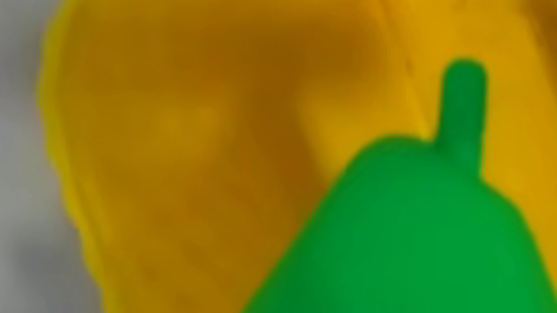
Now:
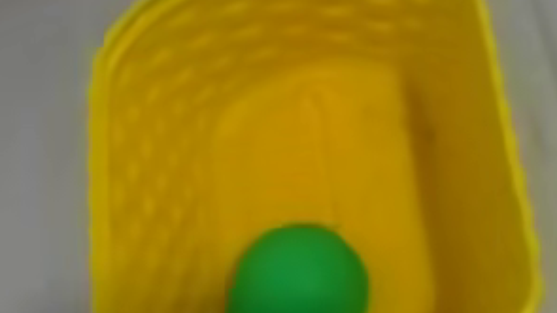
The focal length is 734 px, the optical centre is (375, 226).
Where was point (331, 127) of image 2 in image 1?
[414, 31]
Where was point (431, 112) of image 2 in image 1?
out of view
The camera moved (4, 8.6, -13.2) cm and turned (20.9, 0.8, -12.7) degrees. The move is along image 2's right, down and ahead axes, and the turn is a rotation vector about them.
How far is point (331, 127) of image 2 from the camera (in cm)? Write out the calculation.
In image 1: (414, 31)
Lens distortion: small
Corrected for the turn = (414, 31) rotated by (-20.9, -0.8, 12.7) degrees = (414, 313)
Shift in y = 313 - 127 = 186 px
Pixels from centre = 313 - 226 = 87 px
Depth = (focal length * move down - pixels from centre * move ahead) / shift = (734 * 8.6 - 87 * (-13.2)) / 186 = (6312.4 - (-1148.4)) / 186 = 7460.8 / 186 = 40.1 cm
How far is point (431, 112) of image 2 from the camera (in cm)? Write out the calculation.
In image 1: out of view, so can't triangulate
Depth ≈ 38.6 cm
